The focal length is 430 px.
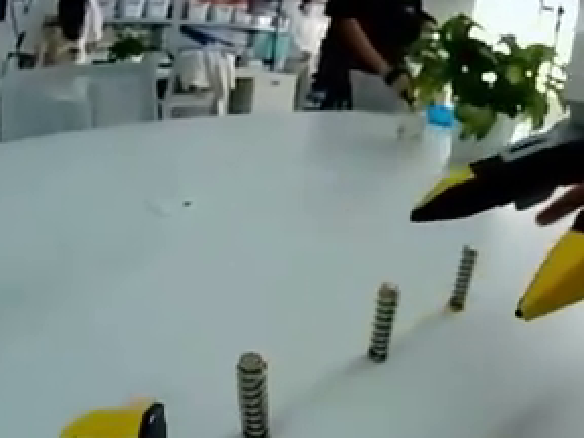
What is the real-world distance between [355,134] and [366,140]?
2.36 inches

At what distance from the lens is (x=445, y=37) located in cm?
80.4

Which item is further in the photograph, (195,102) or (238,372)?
(195,102)

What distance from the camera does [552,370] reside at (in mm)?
269

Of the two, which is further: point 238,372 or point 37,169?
point 37,169

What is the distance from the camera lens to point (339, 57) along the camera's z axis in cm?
152.2

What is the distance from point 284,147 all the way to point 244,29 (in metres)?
3.693

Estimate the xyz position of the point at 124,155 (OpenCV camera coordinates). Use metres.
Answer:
(-0.331, -0.121, 0.788)

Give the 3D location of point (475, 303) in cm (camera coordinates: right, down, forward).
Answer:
(16.6, 7.8, 36.1)

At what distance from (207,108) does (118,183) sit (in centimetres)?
230.7

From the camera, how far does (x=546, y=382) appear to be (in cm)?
25.7

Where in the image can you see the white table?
(11,313)

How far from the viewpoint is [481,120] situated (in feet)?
2.486

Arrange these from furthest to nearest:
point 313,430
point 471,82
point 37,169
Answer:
point 471,82 → point 37,169 → point 313,430

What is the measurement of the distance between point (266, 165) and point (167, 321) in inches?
18.69

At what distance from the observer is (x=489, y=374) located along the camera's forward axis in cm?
27.1

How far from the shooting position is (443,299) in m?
0.369

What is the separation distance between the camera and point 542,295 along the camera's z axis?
139mm
